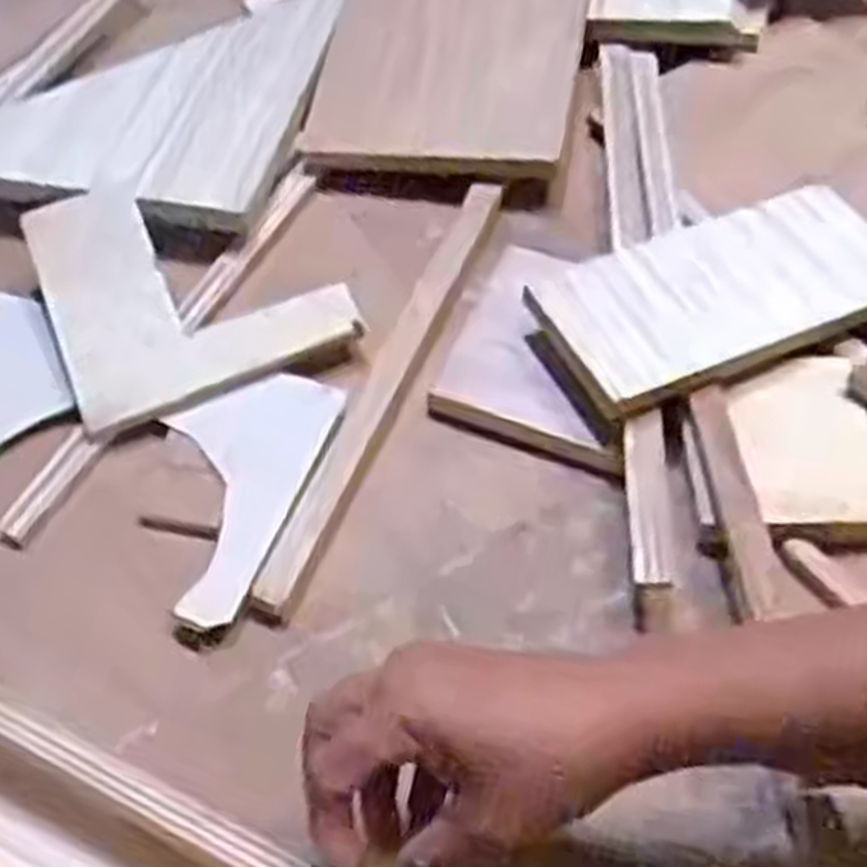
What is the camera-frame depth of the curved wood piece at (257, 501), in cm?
60.4
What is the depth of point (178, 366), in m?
0.67
